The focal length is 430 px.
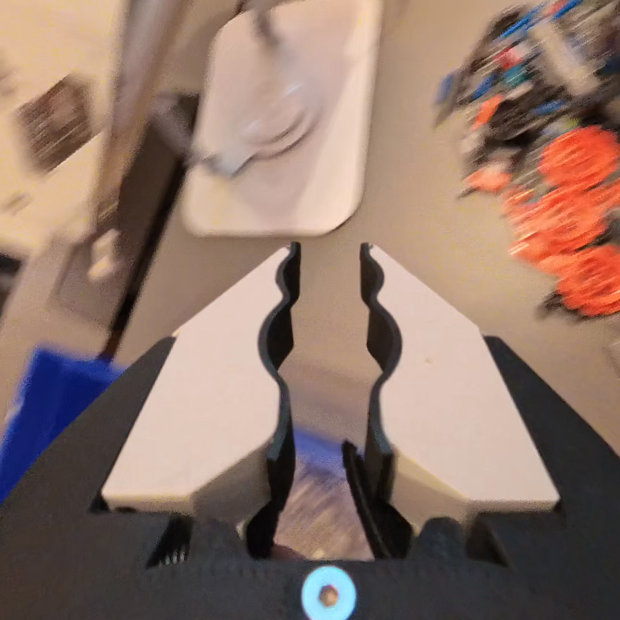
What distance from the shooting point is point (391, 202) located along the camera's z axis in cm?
32.4

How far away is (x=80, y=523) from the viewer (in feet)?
0.21

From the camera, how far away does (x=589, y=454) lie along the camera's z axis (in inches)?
2.66

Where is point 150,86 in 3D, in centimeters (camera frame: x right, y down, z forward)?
(-7.9, -11.4, 21.9)

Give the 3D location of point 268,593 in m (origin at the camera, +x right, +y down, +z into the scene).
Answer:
(-0.004, 0.032, 0.051)

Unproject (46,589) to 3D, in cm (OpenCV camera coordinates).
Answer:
(-3.2, 3.4, 5.6)

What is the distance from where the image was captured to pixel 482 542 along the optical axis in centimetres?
6.1

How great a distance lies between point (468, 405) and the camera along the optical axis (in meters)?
0.08

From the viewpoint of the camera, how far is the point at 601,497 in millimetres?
62

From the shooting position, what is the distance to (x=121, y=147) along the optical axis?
0.717ft

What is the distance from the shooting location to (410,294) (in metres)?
0.11

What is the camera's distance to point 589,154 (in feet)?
0.85
